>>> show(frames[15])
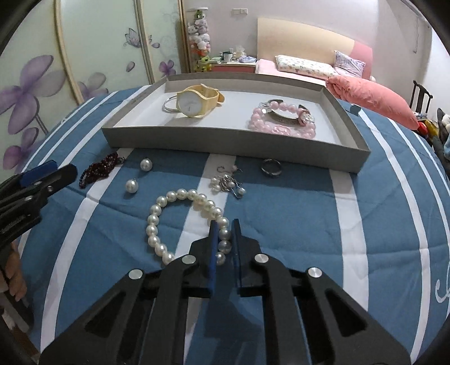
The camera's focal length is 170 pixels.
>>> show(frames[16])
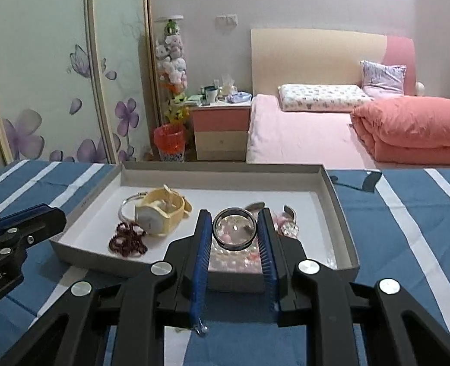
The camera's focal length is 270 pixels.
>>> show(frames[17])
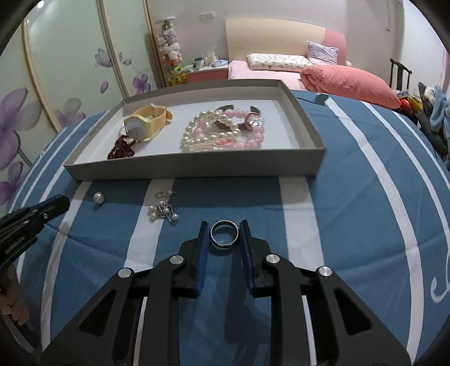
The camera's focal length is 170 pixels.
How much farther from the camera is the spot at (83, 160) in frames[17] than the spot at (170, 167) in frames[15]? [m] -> 0.035 m
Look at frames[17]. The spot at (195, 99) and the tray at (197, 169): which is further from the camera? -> The spot at (195, 99)
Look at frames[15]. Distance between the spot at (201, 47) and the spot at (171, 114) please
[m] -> 1.844 m
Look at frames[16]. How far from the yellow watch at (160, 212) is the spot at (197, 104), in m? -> 1.766 m
